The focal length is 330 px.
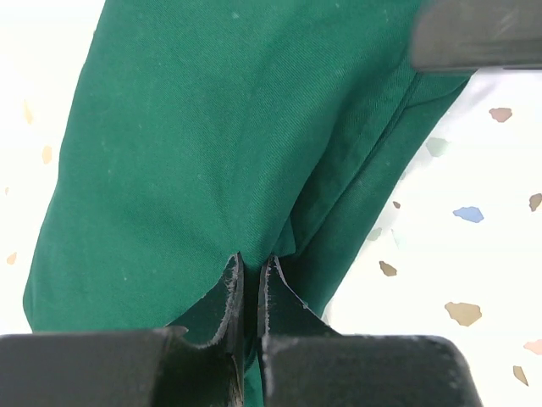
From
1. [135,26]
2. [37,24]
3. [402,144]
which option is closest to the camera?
[402,144]

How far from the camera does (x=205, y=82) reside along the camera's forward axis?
0.529 feet

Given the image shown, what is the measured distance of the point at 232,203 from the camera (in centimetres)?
14.6

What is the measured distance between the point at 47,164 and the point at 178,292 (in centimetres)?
22.5

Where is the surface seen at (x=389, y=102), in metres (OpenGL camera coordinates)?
(0.049, 0.045, -0.142)

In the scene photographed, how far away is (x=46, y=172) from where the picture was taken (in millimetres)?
300

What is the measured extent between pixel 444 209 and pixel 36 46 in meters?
0.36

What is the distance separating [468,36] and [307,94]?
7.1 cm

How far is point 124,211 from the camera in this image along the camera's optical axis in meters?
0.18

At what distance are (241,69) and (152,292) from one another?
119 mm

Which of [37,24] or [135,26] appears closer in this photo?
[135,26]

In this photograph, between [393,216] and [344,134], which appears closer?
[344,134]

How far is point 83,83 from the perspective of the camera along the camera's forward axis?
195 millimetres

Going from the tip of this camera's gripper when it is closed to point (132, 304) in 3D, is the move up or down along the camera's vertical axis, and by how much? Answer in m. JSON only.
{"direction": "down", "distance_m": 0.028}

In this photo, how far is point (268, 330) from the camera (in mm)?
73

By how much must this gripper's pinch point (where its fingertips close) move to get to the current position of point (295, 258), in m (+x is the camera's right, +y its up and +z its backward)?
(0.017, -0.001, -0.012)

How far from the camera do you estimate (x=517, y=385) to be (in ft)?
0.61

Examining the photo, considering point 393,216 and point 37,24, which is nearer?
point 393,216

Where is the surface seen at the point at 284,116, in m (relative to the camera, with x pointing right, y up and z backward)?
(0.003, 0.036, -0.132)

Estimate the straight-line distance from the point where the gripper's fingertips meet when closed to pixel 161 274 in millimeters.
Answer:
56

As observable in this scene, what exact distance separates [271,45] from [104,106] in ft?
0.34

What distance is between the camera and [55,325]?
0.20 metres

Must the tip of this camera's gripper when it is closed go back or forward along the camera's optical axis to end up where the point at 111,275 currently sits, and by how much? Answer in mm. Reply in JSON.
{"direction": "forward", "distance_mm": 33}

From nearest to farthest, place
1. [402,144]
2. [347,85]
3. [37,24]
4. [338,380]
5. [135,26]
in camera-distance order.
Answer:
1. [338,380]
2. [347,85]
3. [402,144]
4. [135,26]
5. [37,24]

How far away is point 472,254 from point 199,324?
172 mm

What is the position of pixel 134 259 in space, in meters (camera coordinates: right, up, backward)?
(-0.076, -0.029, -0.175)

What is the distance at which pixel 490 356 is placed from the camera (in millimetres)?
189
